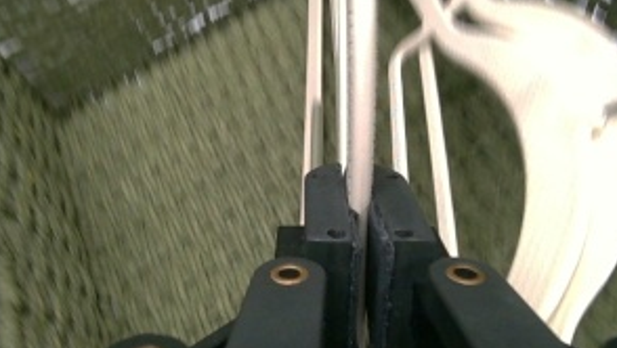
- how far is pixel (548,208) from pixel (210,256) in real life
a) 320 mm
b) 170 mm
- b
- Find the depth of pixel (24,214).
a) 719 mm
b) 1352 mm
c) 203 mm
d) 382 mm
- c
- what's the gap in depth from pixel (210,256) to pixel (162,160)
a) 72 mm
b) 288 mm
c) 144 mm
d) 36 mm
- d
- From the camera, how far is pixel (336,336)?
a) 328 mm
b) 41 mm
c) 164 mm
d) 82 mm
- d
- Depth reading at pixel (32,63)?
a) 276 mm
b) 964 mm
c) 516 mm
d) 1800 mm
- a
